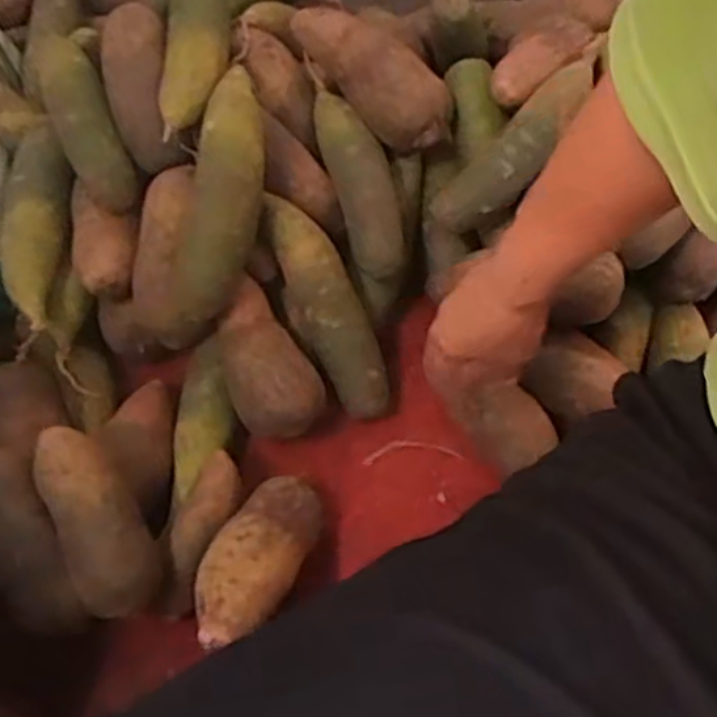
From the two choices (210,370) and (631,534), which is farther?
(210,370)

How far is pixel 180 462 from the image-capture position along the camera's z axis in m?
0.700

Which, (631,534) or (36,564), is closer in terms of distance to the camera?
(631,534)

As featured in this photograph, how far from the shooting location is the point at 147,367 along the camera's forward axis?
30.41 inches

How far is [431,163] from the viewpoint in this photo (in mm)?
816

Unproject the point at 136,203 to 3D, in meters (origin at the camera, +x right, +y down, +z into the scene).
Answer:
(-0.201, -0.141, 0.749)

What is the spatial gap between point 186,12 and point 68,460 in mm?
418

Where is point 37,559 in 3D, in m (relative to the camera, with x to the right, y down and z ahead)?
(-0.239, 0.149, 0.621)

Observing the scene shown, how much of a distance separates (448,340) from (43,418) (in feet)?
1.189

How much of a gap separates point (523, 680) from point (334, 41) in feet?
2.048

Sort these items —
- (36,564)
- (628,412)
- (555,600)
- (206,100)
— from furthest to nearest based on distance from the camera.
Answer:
(206,100)
(36,564)
(628,412)
(555,600)

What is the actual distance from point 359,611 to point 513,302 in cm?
26.3

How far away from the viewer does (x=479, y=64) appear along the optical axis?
2.500ft

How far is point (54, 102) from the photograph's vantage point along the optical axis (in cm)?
74.5

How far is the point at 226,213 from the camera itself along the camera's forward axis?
67.9cm

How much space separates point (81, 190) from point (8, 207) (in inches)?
2.56

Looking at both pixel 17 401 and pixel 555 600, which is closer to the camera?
pixel 555 600

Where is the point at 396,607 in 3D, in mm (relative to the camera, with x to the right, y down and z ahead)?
(14, 92, 305)

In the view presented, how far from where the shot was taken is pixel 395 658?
284 millimetres

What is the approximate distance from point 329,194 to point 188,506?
0.305 meters

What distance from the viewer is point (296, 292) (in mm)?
729

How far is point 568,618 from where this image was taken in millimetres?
296

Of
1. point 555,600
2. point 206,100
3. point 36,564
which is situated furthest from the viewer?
point 206,100
